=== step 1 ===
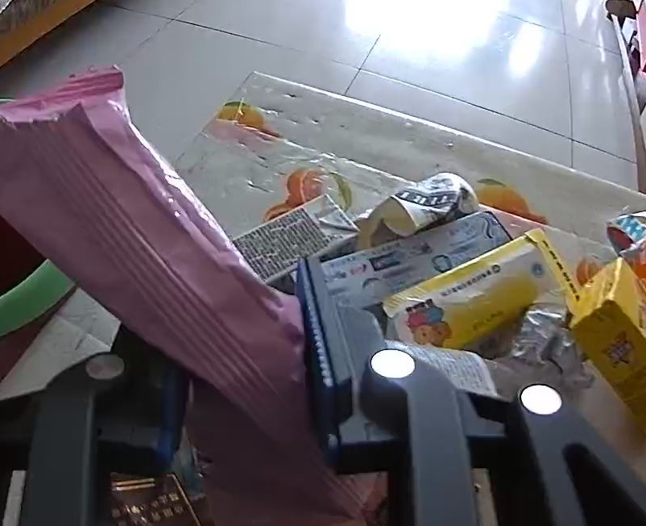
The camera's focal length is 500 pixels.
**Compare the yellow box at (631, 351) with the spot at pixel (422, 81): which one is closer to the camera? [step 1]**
yellow box at (631, 351)

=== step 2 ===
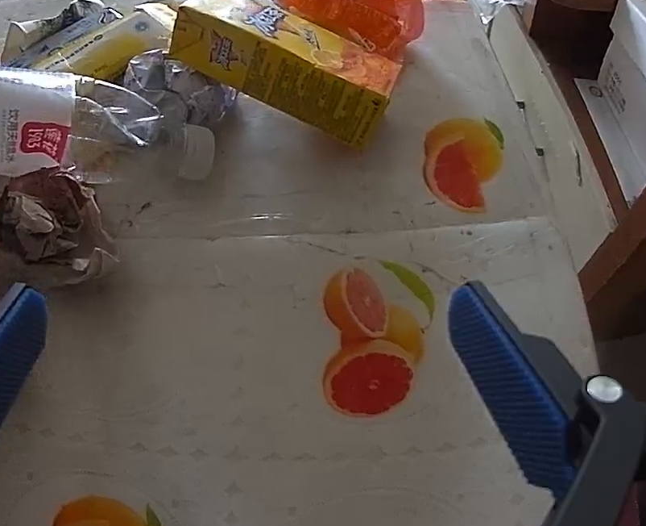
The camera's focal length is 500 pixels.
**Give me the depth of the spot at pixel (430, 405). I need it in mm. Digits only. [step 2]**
217

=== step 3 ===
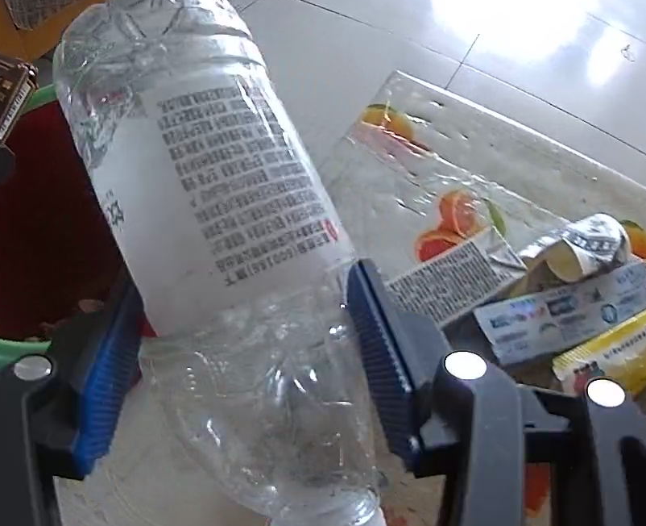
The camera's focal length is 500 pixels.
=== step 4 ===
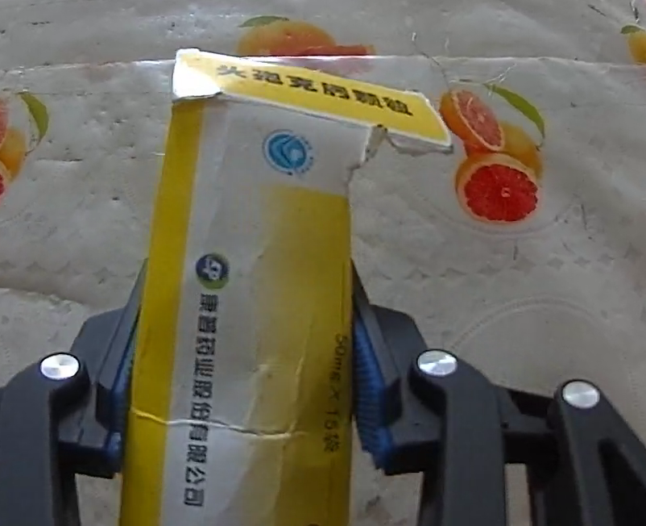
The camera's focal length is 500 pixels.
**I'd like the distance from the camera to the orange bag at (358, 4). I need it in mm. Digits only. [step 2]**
301

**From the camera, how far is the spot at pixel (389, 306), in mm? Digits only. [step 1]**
268

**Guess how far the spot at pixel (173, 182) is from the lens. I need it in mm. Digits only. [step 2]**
278

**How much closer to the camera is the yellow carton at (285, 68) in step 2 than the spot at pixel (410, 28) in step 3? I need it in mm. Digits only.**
936

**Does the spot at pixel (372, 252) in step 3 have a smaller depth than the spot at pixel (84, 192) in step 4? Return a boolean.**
false

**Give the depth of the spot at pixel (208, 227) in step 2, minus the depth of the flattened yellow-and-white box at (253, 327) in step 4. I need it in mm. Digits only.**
172

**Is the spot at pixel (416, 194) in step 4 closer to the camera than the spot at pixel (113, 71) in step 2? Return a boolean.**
true

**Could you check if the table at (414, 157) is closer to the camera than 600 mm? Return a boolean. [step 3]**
true

